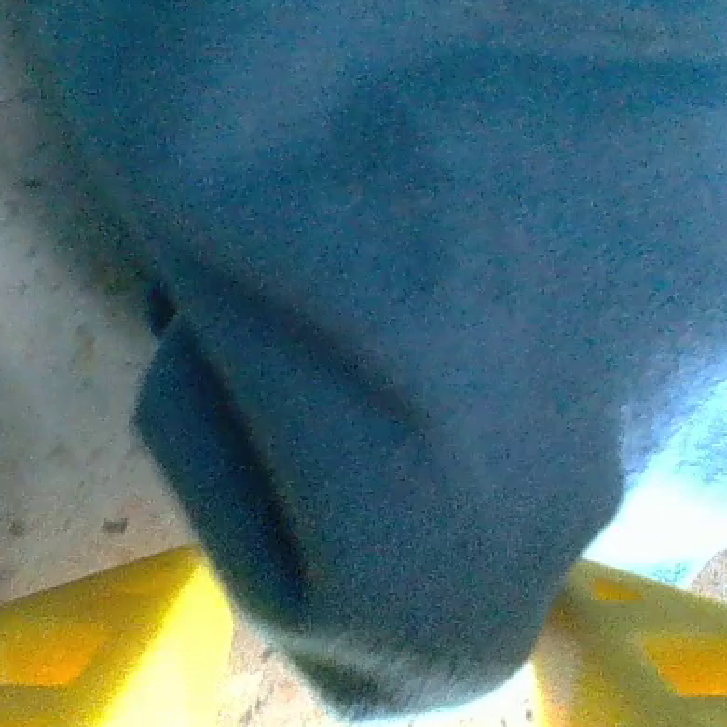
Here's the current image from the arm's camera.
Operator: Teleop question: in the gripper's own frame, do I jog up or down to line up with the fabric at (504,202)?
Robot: up
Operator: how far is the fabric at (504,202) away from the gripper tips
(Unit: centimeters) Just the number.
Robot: 5.2
